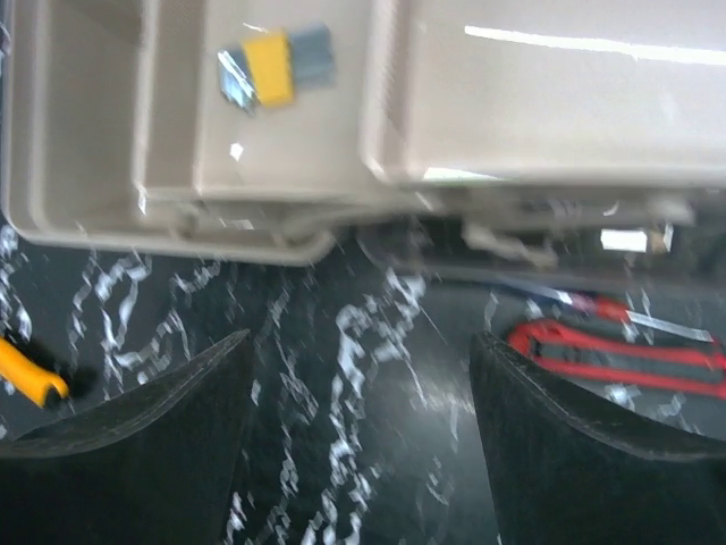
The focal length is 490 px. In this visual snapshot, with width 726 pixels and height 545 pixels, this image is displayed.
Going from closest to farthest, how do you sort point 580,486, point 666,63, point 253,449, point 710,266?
point 580,486, point 666,63, point 710,266, point 253,449

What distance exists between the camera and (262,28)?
0.821 feet

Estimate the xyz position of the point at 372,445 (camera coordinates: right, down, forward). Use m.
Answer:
(0.007, 0.132, 0.374)

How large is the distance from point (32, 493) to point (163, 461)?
0.033 meters

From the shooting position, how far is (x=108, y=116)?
374mm

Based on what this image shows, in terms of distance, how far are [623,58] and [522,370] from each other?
0.114 m

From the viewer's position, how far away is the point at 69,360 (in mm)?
427

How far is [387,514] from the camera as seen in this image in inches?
14.65

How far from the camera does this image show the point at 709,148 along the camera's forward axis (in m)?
0.152

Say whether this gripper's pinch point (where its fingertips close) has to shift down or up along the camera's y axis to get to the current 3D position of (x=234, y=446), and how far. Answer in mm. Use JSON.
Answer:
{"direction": "down", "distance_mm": 25}

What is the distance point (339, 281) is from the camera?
0.377 metres

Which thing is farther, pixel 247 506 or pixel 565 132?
pixel 247 506

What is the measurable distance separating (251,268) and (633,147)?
0.296m

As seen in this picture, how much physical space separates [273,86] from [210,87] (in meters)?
0.038

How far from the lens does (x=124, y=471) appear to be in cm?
7.0

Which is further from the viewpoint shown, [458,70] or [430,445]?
[430,445]

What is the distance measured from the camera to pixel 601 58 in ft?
0.520

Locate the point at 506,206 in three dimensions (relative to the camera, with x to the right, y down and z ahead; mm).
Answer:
(50, -23, 172)

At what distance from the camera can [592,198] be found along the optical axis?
0.145 m

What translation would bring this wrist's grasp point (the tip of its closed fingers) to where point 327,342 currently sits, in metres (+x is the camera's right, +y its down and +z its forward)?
(-0.021, 0.035, 0.231)

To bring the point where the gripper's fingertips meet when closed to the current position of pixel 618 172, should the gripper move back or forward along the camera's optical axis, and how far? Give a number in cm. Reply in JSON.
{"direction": "back", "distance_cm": 2.5}

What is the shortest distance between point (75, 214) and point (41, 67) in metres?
0.095

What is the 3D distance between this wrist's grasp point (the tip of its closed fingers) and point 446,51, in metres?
0.102

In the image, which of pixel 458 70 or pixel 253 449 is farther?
pixel 253 449

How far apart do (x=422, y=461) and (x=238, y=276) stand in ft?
0.661

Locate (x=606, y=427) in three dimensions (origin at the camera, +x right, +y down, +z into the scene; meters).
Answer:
(0.038, 0.024, 0.076)

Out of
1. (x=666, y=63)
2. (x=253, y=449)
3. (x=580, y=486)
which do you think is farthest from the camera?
(x=253, y=449)
